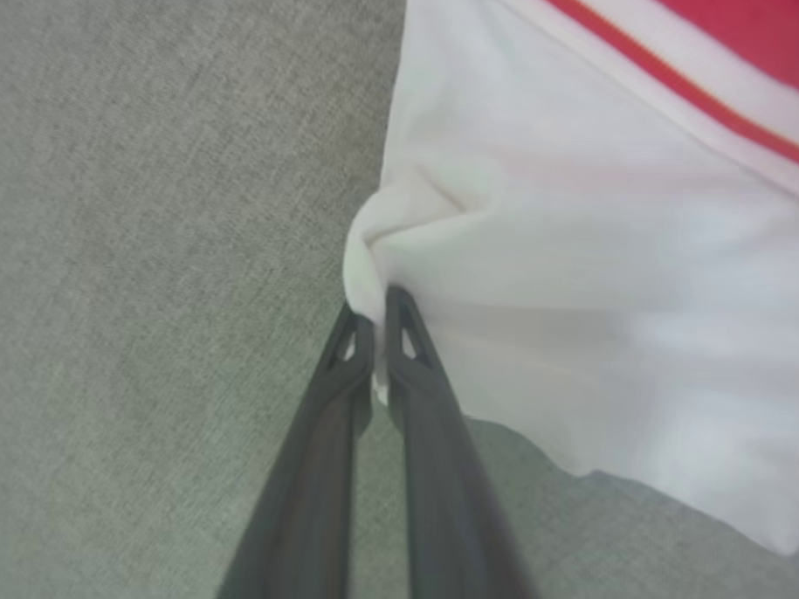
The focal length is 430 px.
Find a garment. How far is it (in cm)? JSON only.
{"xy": [665, 237], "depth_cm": 8.9}
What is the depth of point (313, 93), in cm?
10.4
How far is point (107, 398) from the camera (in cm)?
13.3
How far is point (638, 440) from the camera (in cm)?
9.9
